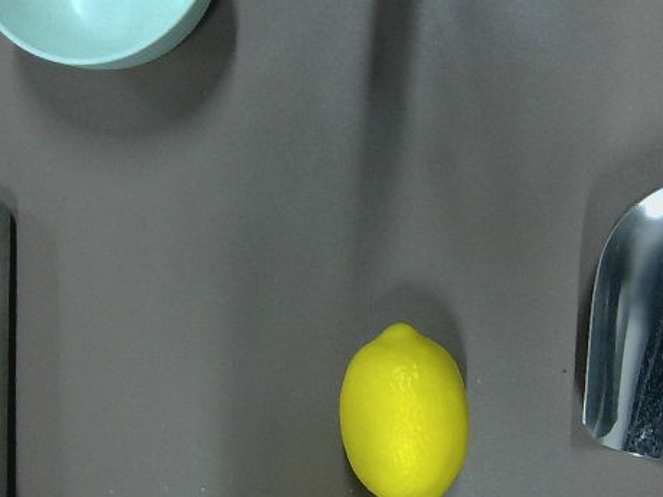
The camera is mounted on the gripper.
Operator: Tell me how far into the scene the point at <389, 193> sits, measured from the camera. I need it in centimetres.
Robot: Approximately 37.2 cm
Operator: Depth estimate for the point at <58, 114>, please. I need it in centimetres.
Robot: Approximately 40.3 cm
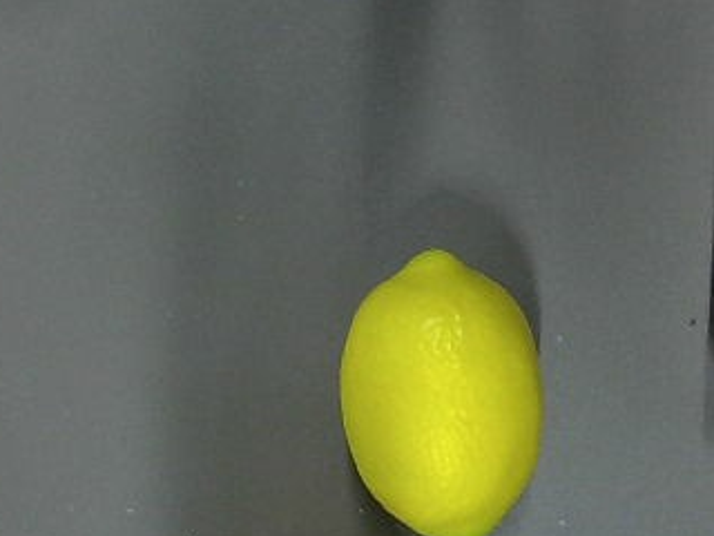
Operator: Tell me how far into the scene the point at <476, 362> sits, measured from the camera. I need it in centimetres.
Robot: Approximately 31.2 cm
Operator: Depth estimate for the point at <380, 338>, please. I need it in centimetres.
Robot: Approximately 31.8 cm
